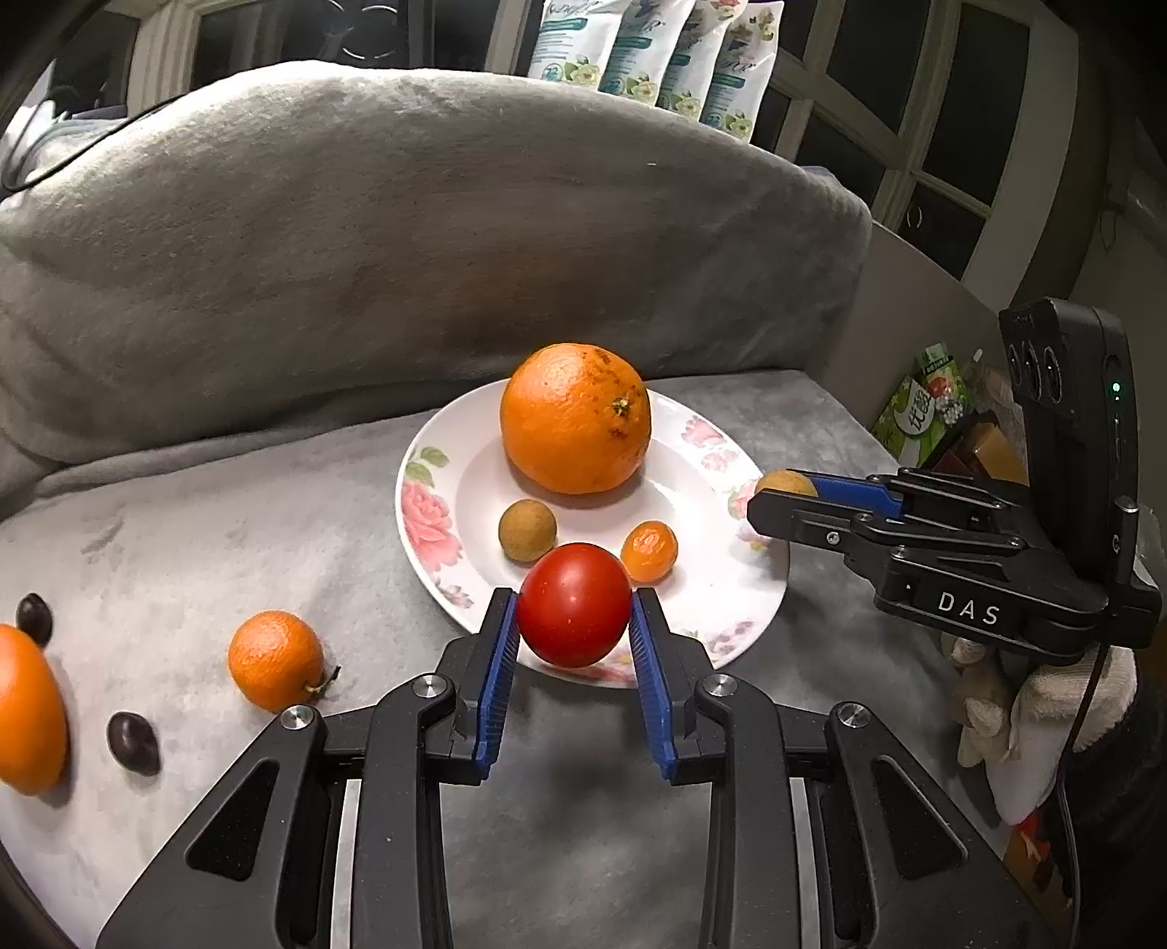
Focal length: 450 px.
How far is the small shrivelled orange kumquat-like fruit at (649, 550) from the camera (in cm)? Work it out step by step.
True size ≈ 2.7 cm
Opposite edges: (637, 526), (664, 580)
Size in the image = √((664 - 637)² + (580 - 526)²) = 60 px
Depth = focal length · true size / size in the image = 450 · 2.7 / 60 = 20.2 cm
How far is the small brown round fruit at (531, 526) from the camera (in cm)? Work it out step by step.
True size ≈ 2.6 cm
Opposite edges: (503, 550), (551, 510)
Size in the image = √((551 - 503)² + (550 - 510)²) = 62 px
Depth = focal length · true size / size in the image = 450 · 2.6 / 62 = 18.9 cm
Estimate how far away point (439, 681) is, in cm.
7.7
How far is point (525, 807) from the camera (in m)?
0.125
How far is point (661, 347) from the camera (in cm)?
30.8
